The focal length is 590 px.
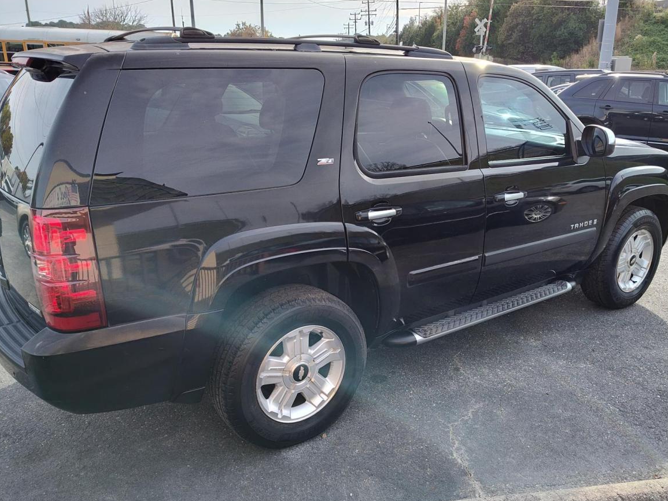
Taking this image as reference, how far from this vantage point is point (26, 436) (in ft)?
10.1

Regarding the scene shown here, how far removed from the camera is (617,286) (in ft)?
14.5

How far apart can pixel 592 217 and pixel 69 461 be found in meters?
3.51

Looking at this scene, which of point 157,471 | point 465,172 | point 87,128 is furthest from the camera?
point 465,172

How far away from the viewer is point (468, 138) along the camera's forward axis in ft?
11.0

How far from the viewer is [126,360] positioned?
2431mm

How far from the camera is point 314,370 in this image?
2.91 m

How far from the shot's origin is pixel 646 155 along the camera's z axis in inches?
171

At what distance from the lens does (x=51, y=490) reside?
2.69 m

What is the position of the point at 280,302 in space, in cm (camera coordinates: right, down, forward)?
(-24, 24, 271)

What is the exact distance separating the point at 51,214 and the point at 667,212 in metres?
4.46

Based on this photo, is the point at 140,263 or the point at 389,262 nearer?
the point at 140,263

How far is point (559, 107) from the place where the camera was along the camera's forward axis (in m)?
3.91

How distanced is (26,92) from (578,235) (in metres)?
3.39

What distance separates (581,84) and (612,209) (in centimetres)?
873

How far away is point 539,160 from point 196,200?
2.28 m

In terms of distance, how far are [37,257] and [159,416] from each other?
1.29m

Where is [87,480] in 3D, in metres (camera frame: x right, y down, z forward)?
(-1.12, 1.05, 2.75)

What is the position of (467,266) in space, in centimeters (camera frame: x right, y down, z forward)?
(78, 10, 342)

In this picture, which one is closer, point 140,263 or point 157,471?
point 140,263

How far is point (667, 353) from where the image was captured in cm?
385

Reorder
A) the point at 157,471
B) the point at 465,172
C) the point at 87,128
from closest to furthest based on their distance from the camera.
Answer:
1. the point at 87,128
2. the point at 157,471
3. the point at 465,172

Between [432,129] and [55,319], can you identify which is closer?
[55,319]
